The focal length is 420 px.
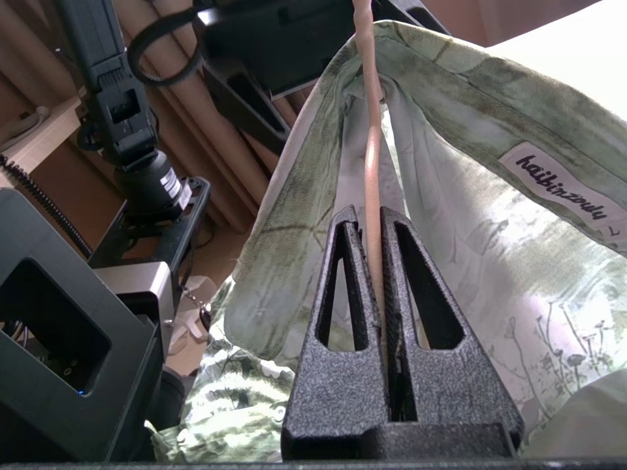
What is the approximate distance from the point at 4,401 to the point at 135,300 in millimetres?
231

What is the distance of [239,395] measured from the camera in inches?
15.82

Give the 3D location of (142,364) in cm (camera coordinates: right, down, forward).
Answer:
(-20.4, 15.5, 51.3)

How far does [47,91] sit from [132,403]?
1.527 meters

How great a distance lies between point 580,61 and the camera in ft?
1.733

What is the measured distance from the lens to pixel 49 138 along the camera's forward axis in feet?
4.009

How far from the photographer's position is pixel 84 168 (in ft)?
5.864

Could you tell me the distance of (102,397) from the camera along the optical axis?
1.462 ft

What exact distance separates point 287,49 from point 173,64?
128.1 cm

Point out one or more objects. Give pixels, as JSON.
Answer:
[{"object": "shirt", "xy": [505, 262]}]

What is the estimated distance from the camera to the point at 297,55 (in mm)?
224

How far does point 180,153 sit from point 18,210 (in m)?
1.271

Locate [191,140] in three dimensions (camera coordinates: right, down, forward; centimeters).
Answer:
(-44.9, -34.9, 158.5)

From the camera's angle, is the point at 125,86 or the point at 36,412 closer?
the point at 36,412

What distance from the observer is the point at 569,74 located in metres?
0.522

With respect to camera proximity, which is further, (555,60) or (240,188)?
(240,188)

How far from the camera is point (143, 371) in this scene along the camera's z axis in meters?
0.509

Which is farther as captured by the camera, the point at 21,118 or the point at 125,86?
the point at 21,118
